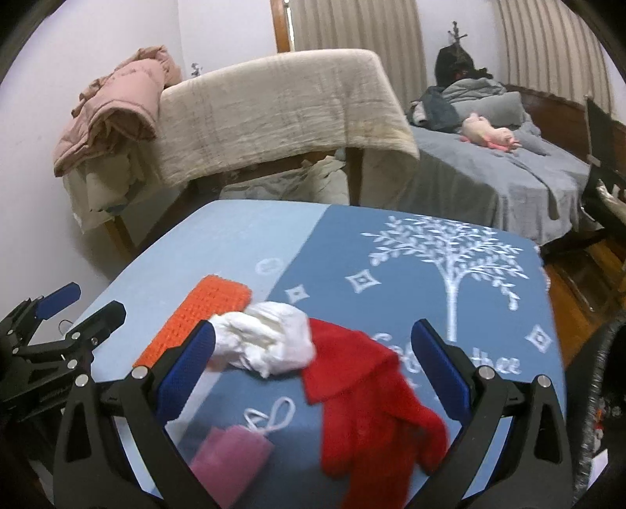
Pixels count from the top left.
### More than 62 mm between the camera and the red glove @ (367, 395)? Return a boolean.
true

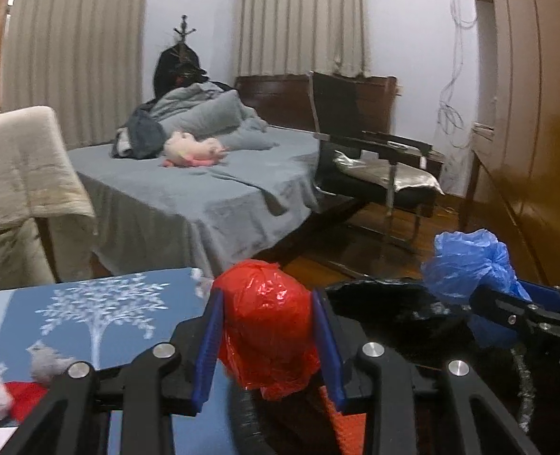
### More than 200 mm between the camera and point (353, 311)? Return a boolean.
true

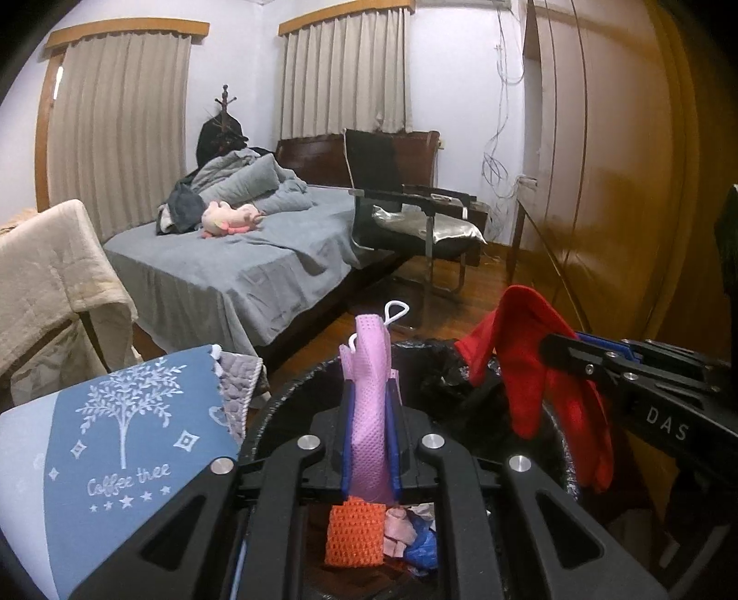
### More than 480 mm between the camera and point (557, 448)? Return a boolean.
false

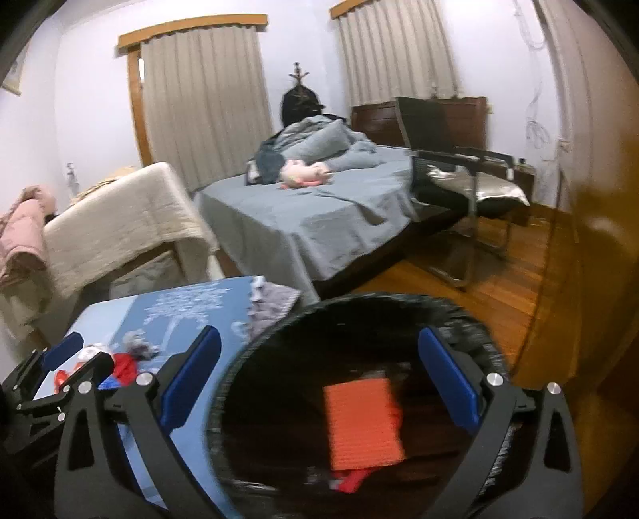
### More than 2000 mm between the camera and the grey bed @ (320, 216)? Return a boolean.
false

